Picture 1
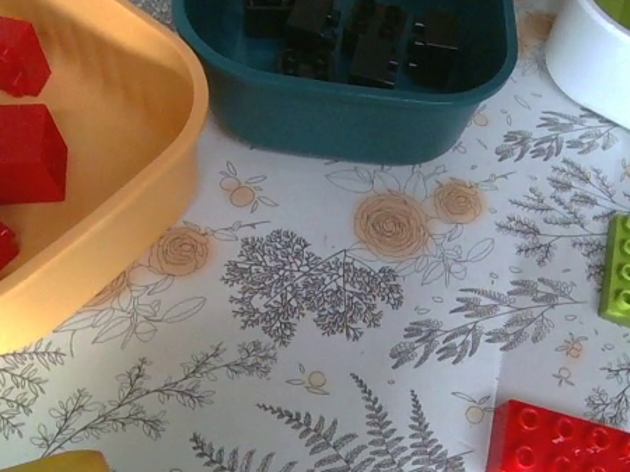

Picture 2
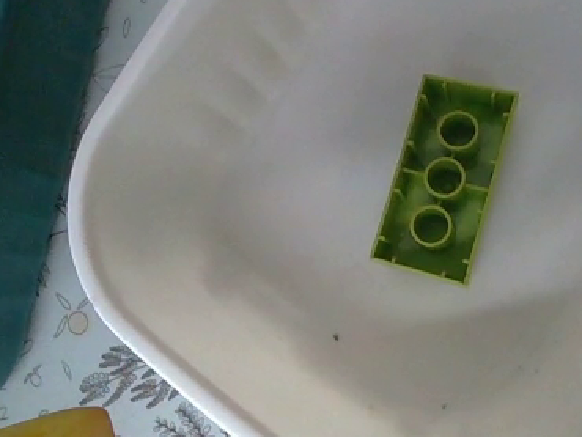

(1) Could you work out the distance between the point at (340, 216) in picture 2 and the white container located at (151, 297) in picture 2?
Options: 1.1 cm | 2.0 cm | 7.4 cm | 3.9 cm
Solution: 7.4 cm
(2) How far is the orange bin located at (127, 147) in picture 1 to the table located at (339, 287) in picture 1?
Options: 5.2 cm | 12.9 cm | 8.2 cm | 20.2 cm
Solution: 12.9 cm
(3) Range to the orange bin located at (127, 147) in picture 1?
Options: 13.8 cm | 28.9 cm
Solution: 28.9 cm
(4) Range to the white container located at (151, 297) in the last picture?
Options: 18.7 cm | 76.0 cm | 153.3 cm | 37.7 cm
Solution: 18.7 cm
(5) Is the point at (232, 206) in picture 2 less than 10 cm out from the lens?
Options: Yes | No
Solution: No
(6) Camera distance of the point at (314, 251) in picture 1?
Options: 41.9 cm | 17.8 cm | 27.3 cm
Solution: 27.3 cm
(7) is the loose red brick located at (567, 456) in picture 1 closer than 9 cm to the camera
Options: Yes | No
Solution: No
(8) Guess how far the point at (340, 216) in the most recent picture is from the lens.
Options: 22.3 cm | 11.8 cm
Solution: 22.3 cm
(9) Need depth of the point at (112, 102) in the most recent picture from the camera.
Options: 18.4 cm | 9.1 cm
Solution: 18.4 cm
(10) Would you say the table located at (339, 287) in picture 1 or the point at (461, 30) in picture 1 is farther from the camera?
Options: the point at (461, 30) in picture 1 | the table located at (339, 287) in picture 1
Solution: the point at (461, 30) in picture 1
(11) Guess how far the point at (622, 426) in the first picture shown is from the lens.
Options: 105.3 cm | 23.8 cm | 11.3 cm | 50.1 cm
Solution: 23.8 cm
